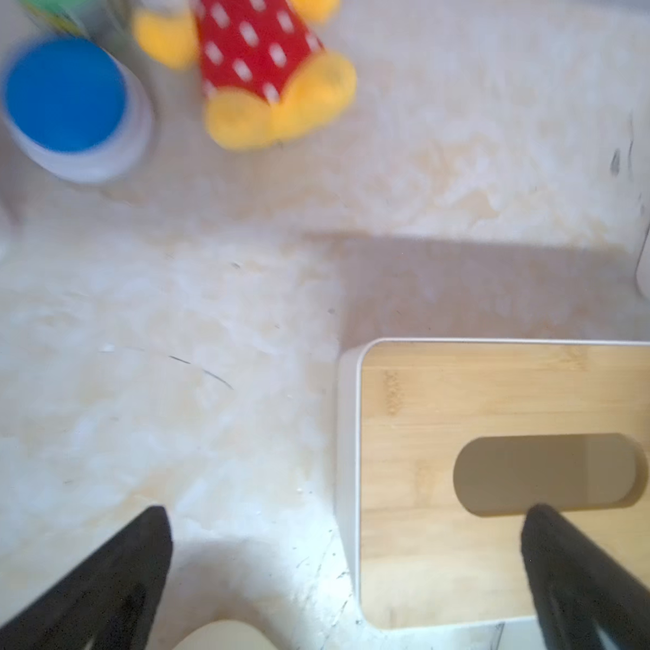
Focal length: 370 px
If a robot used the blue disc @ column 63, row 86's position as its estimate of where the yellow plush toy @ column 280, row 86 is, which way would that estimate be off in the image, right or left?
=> left
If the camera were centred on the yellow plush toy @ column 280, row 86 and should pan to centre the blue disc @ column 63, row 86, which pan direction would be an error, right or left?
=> right
